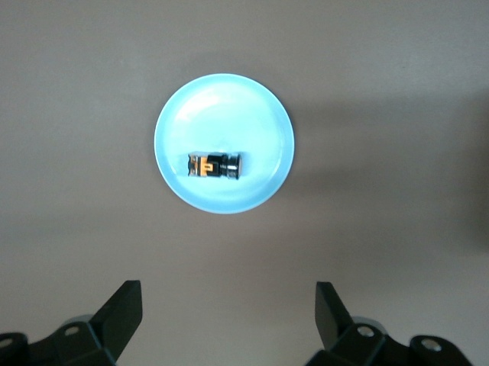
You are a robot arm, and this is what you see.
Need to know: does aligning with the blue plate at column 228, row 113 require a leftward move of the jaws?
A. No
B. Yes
B

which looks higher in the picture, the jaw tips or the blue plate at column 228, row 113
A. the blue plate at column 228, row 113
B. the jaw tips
A

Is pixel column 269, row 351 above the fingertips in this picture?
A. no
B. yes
A

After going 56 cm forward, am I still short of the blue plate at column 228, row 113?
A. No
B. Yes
A

